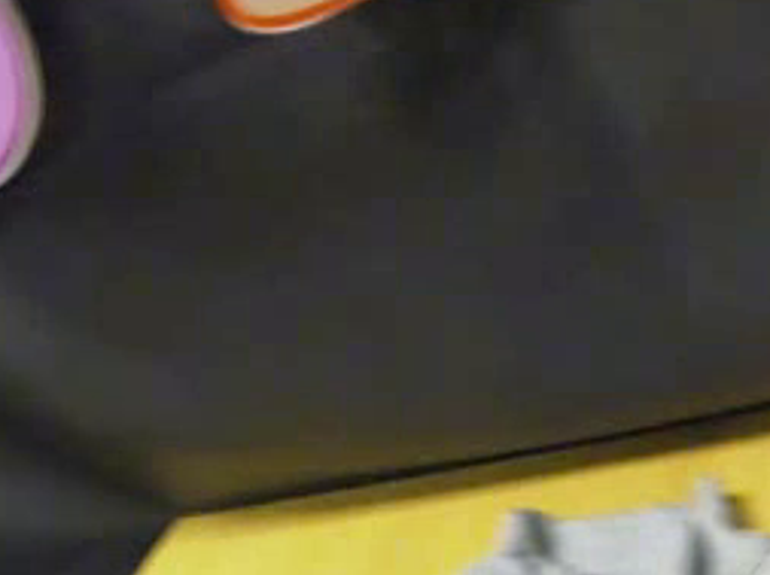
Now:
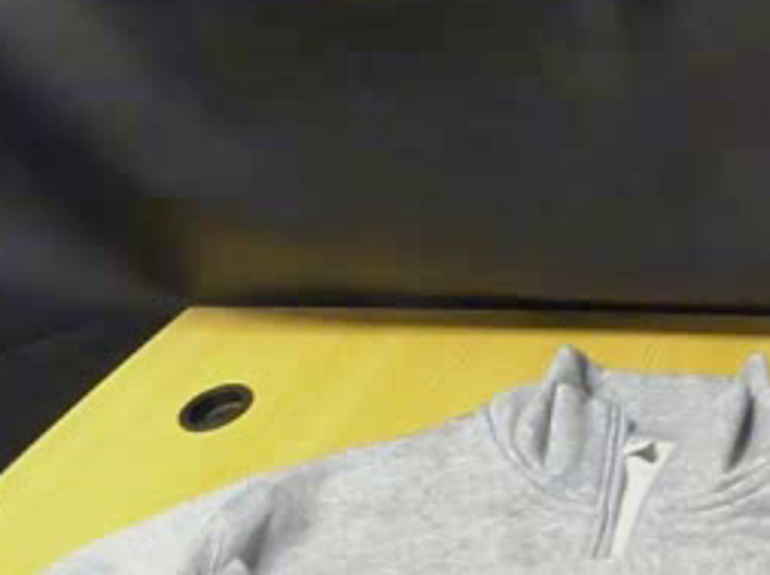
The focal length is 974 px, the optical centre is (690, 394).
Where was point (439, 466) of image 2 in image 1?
out of view
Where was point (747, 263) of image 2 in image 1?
[682, 370]
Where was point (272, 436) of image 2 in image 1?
out of view
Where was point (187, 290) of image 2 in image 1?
[170, 505]
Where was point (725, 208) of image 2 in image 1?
[639, 320]
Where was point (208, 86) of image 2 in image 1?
[105, 312]
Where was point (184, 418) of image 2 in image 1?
out of view
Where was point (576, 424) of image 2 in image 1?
out of view
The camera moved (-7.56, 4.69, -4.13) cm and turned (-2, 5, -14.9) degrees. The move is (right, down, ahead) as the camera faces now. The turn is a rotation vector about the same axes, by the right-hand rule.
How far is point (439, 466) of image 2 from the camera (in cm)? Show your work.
In image 1: out of view, so can't triangulate
Depth by eye: about 47.5 cm
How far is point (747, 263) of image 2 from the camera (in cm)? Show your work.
In image 1: (682, 370)
Lens distortion: too large to triangulate
Depth by eye: about 55.9 cm
